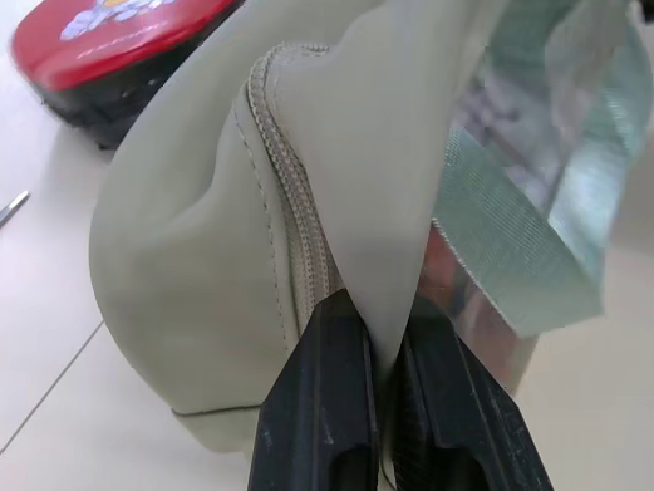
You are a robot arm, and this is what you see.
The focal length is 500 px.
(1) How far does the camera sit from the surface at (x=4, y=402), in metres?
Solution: 0.252 metres
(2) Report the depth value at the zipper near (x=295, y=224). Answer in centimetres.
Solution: 9.6 centimetres
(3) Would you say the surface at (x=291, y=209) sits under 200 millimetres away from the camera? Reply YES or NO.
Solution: YES
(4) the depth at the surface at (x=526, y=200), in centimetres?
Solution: 11.8 centimetres
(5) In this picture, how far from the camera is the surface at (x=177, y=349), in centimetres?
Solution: 12.1 centimetres
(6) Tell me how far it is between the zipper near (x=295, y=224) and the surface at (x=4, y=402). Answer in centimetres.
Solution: 24.2 centimetres
